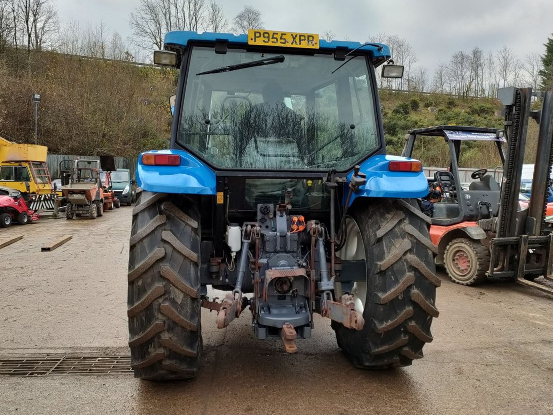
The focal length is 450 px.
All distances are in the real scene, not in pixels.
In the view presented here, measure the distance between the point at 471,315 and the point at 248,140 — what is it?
137 inches

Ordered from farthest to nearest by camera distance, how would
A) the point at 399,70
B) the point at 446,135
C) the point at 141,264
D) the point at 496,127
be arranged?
the point at 496,127, the point at 446,135, the point at 399,70, the point at 141,264

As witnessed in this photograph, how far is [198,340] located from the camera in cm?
290

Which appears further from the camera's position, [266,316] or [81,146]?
[81,146]

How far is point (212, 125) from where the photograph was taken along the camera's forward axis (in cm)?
331

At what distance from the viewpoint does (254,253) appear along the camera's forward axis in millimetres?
3149

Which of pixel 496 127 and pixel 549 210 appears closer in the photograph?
pixel 549 210

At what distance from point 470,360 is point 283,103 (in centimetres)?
256

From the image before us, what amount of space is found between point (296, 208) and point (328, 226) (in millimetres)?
311

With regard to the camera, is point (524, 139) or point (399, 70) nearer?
point (399, 70)

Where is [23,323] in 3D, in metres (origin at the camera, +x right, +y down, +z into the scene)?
(-2.59, 1.18, 4.64)

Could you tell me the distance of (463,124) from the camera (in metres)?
35.4

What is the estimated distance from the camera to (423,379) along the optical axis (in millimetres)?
3295

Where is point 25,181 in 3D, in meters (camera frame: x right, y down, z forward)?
(-9.04, -0.94, 16.30)

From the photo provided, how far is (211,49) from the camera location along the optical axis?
11.1 feet

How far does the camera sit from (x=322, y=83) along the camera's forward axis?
11.5 ft

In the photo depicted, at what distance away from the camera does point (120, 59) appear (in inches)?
1364

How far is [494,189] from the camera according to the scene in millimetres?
7673

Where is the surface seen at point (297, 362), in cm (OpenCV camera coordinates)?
(16, 122, 357)

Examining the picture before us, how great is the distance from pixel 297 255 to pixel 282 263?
14cm

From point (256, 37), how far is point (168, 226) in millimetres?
1500

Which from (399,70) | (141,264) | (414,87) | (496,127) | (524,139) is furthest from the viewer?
(414,87)

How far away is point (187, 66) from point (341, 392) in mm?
2550
